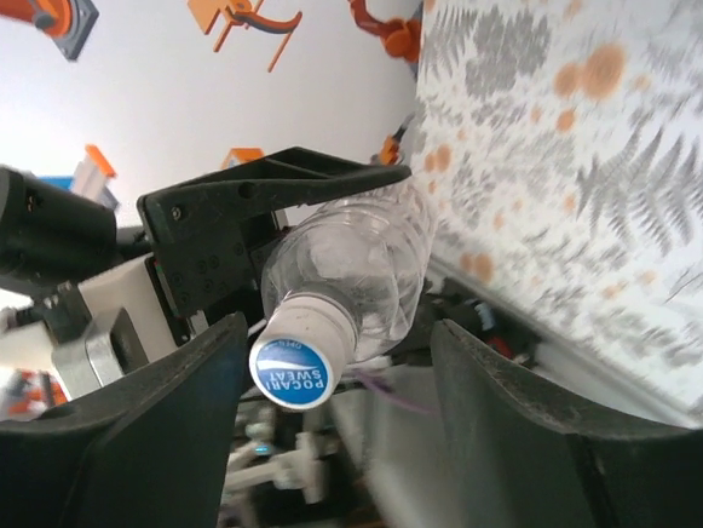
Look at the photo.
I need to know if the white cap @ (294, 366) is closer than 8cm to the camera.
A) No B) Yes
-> A) No
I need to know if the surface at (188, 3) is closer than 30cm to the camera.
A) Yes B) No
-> B) No
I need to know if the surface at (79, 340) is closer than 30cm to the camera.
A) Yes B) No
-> A) Yes
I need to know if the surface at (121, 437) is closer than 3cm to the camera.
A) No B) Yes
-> A) No
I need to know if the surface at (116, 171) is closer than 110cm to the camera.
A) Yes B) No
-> A) Yes
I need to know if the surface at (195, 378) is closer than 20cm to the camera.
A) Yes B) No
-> A) Yes
